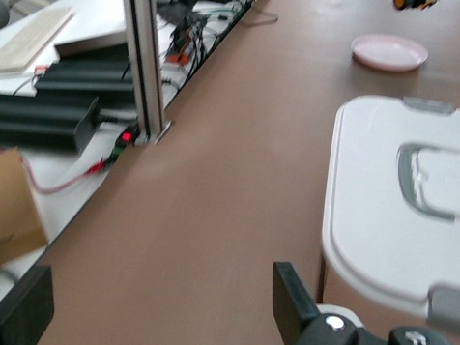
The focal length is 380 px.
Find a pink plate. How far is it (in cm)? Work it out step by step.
Position in the image: (389, 52)
Opposite edges: (350, 48), (426, 57)
Apparent size = sqrt((426 - 350)^2 + (57 - 48)^2) = 77 px
True size ≈ 18.4 cm
Depth = focal length * true size / apparent size = 380 * 18.4 / 77 = 90.8 cm
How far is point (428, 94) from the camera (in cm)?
83.4
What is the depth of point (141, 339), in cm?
43.2
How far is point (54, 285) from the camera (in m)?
0.488
